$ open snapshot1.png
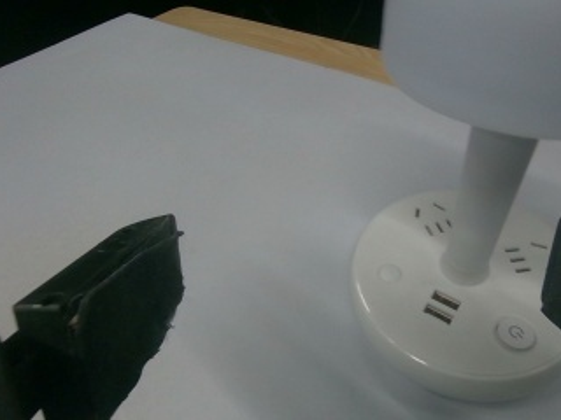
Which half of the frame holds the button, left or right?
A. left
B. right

B

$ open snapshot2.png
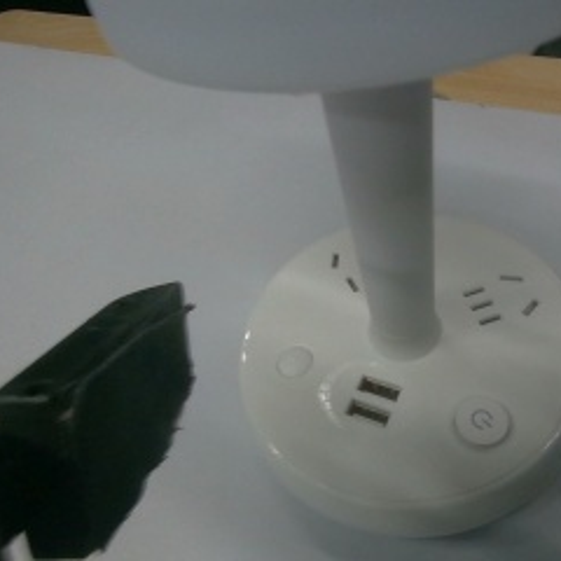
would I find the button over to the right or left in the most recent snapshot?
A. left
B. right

B

